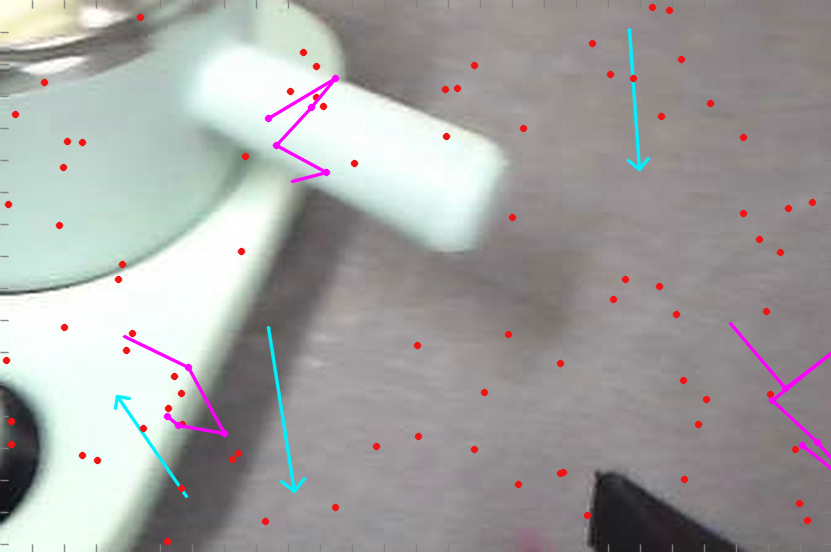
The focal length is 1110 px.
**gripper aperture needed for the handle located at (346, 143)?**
around 2.8 centimetres

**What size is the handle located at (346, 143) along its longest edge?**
around 8.6 centimetres

